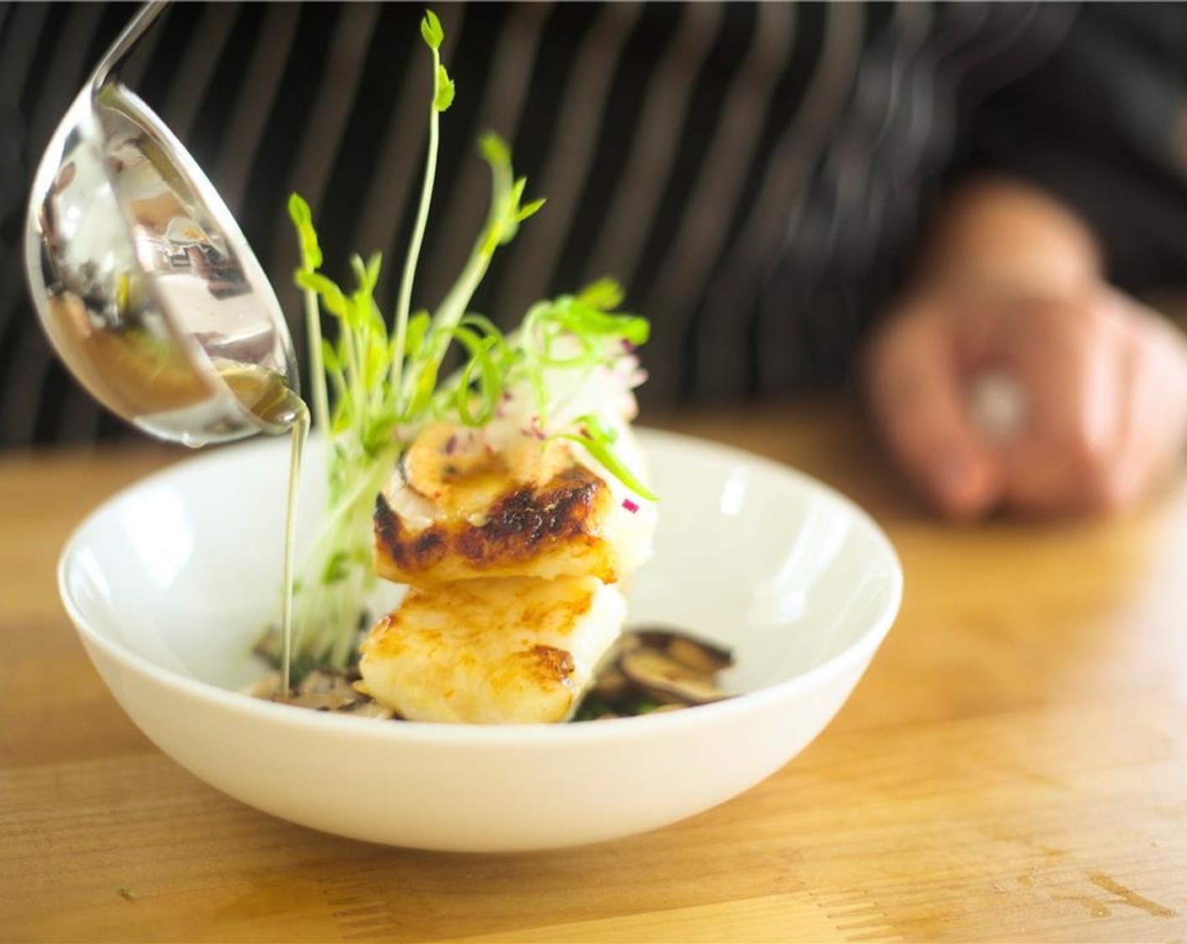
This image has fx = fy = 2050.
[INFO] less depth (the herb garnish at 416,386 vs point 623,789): point 623,789
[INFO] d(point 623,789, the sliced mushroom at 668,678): 10.0 centimetres
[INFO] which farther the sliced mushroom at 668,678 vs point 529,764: the sliced mushroom at 668,678
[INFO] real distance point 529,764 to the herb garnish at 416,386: 13.3 centimetres
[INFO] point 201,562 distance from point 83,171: 13.7 centimetres
